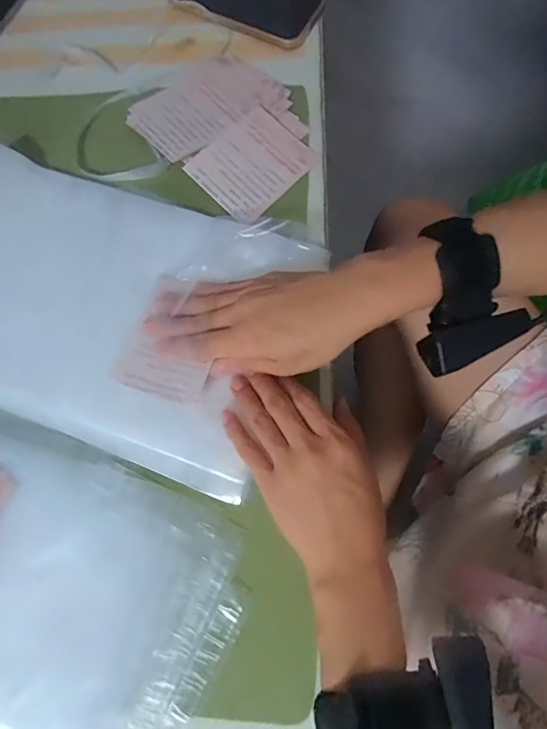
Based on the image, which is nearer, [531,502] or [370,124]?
[531,502]

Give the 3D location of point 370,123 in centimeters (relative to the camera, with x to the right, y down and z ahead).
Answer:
(25.5, -63.7, 118.6)

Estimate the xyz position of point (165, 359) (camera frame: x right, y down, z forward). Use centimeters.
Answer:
(-8.3, -0.4, 34.7)

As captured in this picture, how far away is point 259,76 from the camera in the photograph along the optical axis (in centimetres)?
43.4

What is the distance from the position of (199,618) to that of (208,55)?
503 millimetres

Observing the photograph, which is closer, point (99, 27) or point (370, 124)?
point (99, 27)

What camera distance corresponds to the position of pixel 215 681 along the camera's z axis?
296 millimetres

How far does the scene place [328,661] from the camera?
0.261 m

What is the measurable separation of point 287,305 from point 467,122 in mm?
1104

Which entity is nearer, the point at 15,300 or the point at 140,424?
the point at 140,424

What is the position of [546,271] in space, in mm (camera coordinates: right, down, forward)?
(181, -62, 298)

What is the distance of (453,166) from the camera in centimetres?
120.7

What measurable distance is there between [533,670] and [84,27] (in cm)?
68.4

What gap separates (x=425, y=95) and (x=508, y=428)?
3.281ft

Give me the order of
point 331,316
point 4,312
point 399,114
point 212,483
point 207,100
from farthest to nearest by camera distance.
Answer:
point 399,114, point 207,100, point 4,312, point 212,483, point 331,316

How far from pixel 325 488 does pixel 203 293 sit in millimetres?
179

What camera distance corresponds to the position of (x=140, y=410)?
0.343 metres

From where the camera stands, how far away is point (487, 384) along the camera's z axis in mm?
438

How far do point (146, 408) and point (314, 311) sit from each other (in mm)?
150

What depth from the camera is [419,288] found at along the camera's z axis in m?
0.284

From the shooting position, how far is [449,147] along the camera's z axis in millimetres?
1173

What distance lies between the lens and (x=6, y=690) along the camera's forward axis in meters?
0.291

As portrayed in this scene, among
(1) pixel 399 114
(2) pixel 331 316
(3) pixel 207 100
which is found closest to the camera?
(2) pixel 331 316
